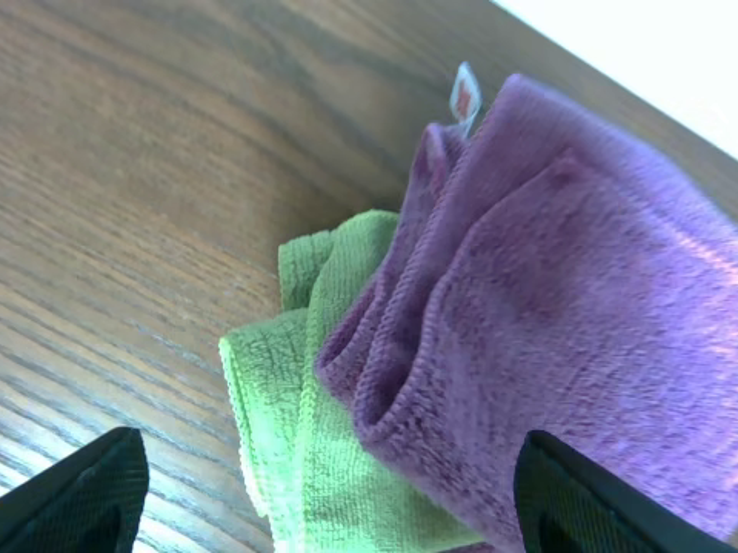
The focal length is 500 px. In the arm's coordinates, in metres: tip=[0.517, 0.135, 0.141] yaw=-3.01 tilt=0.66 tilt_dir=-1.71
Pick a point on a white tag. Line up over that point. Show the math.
White tag: pixel (465, 99)
Where the gripper would land: (280, 416)
Gap right in the image ≈ 0.067 m
Gap up in the image ≈ 0.116 m
Image right, in the arm's axes = (cos(yaw), sin(yaw)) = (cos(-3.01), sin(-3.01)) = (-0.991, -0.131)
Image up, in the arm's axes = (-sin(yaw), cos(yaw)) = (0.131, -0.991)
Move = gap right × image right + gap up × image up = 0.067 × (-0.991, -0.131) + 0.116 × (0.131, -0.991) = (-0.051, -0.124) m
New position = tip + move = (0.517, 0.135) + (-0.051, -0.124) = (0.466, 0.011) m
Length of the move = √((-0.051)² + (-0.124)²) = 0.134 m
Lined up already (within 0.02 m)? 0.134 ≥ 0.02, so no
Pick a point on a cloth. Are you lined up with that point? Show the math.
Cloth: pixel (577, 314)
Where the gripper would land: (280, 416)
Gap right in the image ≈ 0.086 m
Gap up in the image ≈ 0.032 m
Image right, in the arm's axes = (cos(yaw), sin(yaw)) = (cos(-3.01), sin(-3.01)) = (-0.991, -0.131)
Image up, in the arm's axes = (-sin(yaw), cos(yaw)) = (0.131, -0.991)
Move = gap right × image right + gap up × image up = 0.086 × (-0.991, -0.131) + 0.032 × (0.131, -0.991) = (-0.081, -0.043) m
New position = tip + move = (0.517, 0.135) + (-0.081, -0.043) = (0.436, 0.092) m
Length of the move = √((-0.081)² + (-0.043)²) = 0.092 m
Lined up (within 0.02 m)? 0.092 ≥ 0.02, so no
